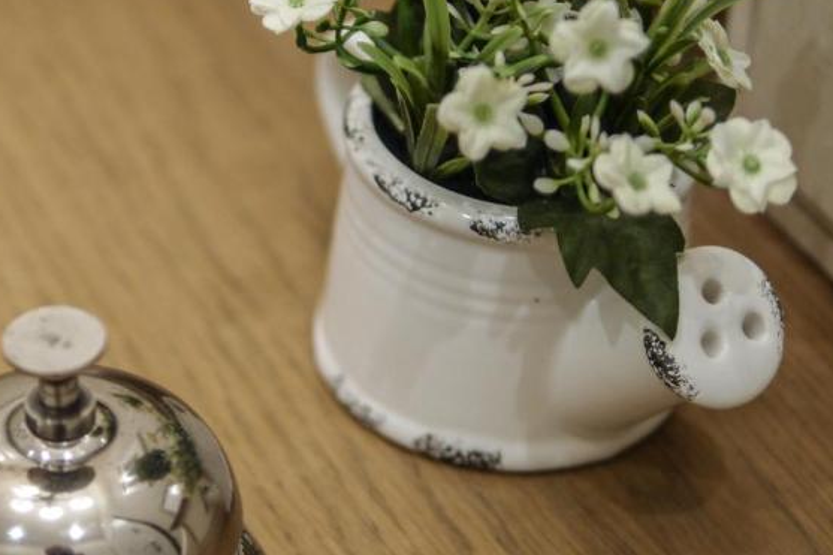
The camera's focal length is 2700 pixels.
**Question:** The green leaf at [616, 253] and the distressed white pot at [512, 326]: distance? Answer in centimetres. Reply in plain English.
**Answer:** Close to 3.9 cm.

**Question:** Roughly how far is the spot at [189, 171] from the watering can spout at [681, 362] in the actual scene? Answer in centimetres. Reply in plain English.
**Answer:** That's roughly 18.8 cm.

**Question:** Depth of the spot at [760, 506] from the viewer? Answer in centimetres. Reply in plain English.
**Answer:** The depth is 61.8 cm.

